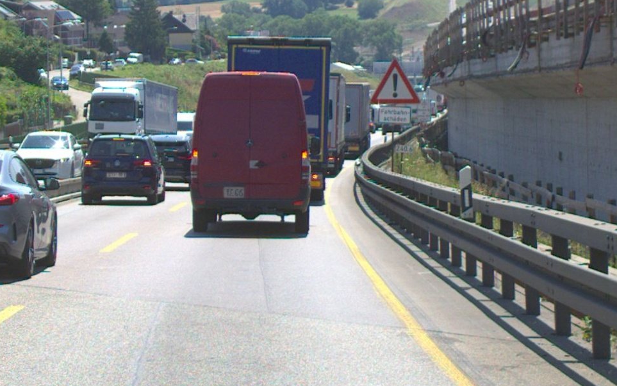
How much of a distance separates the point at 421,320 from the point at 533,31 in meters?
34.2

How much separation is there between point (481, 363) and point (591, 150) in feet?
119

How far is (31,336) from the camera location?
55.5 feet

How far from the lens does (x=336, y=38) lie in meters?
54.3

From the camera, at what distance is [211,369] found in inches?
577

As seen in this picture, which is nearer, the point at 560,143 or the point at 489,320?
the point at 489,320

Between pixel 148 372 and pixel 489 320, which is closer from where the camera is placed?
pixel 148 372

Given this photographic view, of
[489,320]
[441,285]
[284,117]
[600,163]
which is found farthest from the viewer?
[600,163]

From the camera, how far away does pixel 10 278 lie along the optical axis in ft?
77.3

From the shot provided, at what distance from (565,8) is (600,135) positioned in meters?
4.23

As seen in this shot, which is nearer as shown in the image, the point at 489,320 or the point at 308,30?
the point at 489,320

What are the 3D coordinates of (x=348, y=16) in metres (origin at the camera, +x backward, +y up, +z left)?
(-54.47, 4.33, -0.98)

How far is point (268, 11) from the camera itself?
54292 millimetres

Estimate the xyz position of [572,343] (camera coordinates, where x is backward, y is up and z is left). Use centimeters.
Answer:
(-1727, -116, -206)

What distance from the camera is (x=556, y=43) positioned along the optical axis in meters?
48.1

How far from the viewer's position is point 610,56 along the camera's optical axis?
4043cm

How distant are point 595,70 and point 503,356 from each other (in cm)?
2782

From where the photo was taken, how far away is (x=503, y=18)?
2353 inches

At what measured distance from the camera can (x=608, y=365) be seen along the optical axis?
1555cm

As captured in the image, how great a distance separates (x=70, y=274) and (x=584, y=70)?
21285 mm

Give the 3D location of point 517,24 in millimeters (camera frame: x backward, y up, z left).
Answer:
(-55961, 4248, -5289)

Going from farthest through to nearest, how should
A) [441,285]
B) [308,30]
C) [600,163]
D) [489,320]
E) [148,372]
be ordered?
[308,30]
[600,163]
[441,285]
[489,320]
[148,372]

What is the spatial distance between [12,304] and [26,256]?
3002 millimetres
